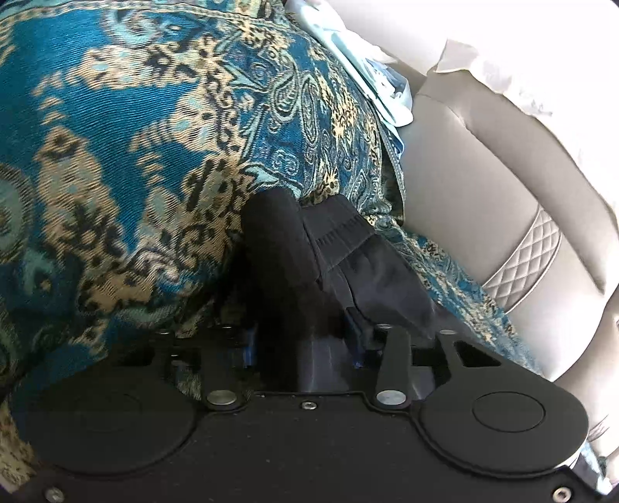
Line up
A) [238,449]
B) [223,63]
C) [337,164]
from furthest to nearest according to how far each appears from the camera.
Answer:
1. [337,164]
2. [223,63]
3. [238,449]

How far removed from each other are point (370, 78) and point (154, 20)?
350mm

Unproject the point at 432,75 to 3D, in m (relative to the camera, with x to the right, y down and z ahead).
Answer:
(0.257, -0.353, 0.487)

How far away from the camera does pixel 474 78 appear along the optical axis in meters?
0.43

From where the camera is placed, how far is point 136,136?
0.09 meters

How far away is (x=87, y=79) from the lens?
64 millimetres

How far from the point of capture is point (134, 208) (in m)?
0.09

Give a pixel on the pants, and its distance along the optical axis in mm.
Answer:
[310, 252], 132 mm

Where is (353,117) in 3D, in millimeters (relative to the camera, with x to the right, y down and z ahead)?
(51, -144, 303)

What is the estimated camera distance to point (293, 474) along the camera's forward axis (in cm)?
3.9

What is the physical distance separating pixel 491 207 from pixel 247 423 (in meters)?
0.51

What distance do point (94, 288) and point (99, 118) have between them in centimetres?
6.0

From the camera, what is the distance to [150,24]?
8.2cm

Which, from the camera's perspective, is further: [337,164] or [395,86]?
[395,86]

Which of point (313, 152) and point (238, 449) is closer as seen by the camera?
point (238, 449)

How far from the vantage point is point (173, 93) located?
99 millimetres

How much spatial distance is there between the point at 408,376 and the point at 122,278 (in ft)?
0.34

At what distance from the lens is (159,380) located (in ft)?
0.20
